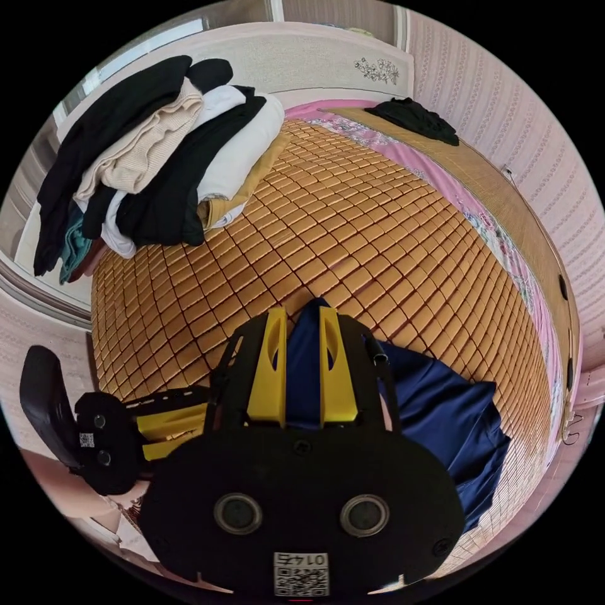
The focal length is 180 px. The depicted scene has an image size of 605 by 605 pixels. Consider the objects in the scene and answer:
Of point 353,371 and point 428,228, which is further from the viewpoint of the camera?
point 428,228

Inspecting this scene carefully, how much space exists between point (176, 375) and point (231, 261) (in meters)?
0.180

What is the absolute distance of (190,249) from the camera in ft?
0.830

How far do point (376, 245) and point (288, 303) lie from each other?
15.8 centimetres

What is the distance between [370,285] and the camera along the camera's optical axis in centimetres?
22.4

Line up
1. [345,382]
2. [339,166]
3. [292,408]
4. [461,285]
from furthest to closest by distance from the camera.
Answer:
[339,166], [461,285], [292,408], [345,382]

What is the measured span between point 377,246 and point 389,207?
0.104 meters

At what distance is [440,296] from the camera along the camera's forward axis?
0.720ft

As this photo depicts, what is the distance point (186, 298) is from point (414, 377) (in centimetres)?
32.2

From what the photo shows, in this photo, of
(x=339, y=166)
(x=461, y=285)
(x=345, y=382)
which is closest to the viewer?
(x=345, y=382)

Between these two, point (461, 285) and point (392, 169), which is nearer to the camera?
point (461, 285)

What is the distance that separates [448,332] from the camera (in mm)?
205

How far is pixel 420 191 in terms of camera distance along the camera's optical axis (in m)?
0.286

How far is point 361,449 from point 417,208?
387 millimetres

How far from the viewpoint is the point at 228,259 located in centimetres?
24.3

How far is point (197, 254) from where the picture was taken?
0.250 metres

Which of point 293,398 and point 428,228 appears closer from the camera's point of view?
point 293,398

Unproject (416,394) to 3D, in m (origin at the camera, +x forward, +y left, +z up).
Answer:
(0.178, -0.140, -0.107)

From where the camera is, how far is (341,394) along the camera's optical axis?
2.52 inches

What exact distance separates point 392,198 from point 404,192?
0.046m

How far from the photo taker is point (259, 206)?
0.898 feet

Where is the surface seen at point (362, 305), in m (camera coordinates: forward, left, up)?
(0.218, -0.074, 0.004)

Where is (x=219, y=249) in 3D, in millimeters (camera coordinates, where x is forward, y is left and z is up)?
(251, 132, 92)
